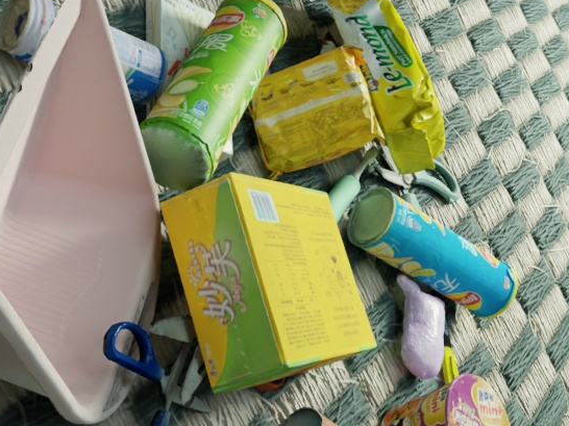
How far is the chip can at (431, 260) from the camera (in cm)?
106.0
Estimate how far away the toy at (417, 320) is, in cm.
102.8
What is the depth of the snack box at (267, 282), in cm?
81.0
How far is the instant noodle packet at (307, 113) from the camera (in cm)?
95.5
